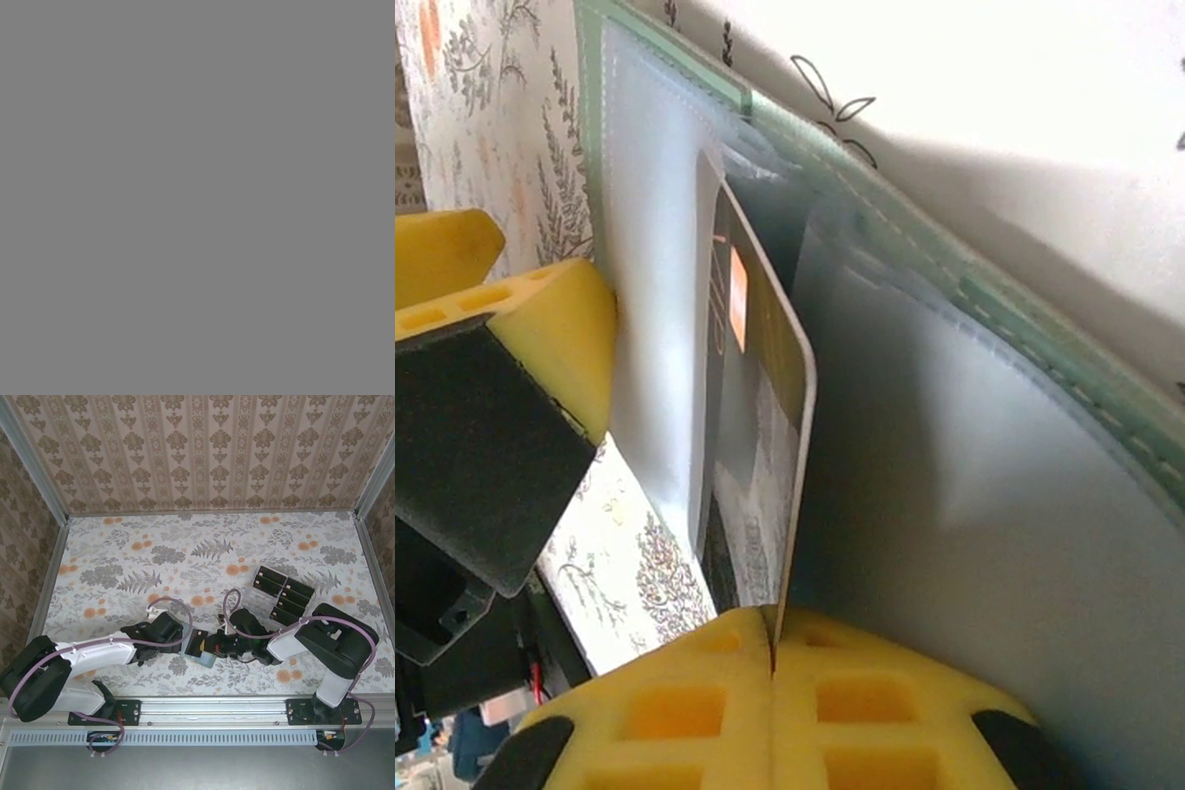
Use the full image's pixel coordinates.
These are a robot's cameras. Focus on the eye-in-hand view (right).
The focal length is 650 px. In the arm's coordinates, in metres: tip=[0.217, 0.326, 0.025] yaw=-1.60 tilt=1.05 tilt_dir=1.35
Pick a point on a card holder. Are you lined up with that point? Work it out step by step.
Card holder: at (1154, 453)
Spot straight below the gripper: (831, 615)
Error right in the picture ≈ 0.044 m
Error up in the picture ≈ 0.040 m
Picture right, in the arm's axes = (cos(yaw), sin(yaw)) = (cos(-1.60), sin(-1.60)) = (-0.029, -1.000)
Picture up, in the arm's axes = (-sin(yaw), cos(yaw)) = (1.000, -0.029)
Move = error right * picture right + error up * picture up = 0.044 * (-0.029, -1.000) + 0.040 * (1.000, -0.029) = (0.039, -0.045) m
Goal = tip + move = (0.217, 0.326) + (0.039, -0.045) = (0.256, 0.281) m
Distance to move = sqrt(0.039^2 + (-0.045)^2) = 0.060 m
Lined up (within 0.02 m)? 0.060 >= 0.02, so no
